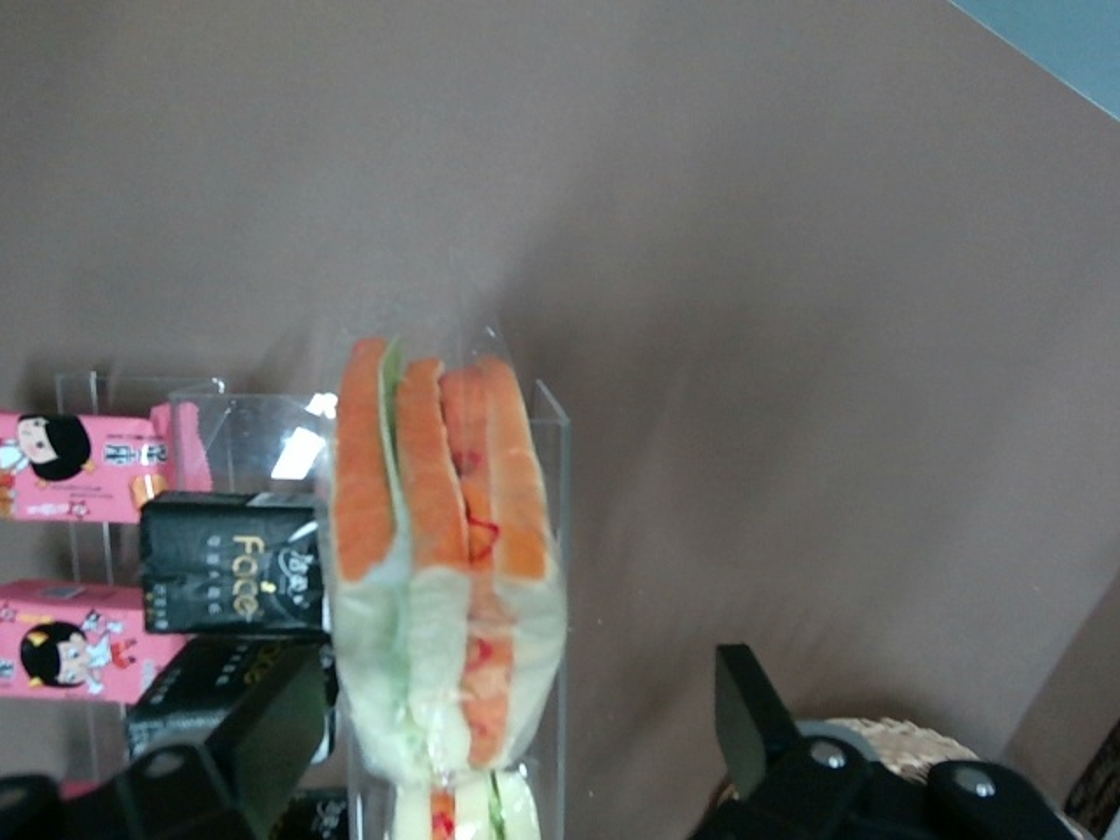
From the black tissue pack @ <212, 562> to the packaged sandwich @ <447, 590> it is sixteen centimetres.
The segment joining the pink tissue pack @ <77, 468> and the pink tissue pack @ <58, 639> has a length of eight centimetres.
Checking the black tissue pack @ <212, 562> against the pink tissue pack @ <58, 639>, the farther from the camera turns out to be the pink tissue pack.
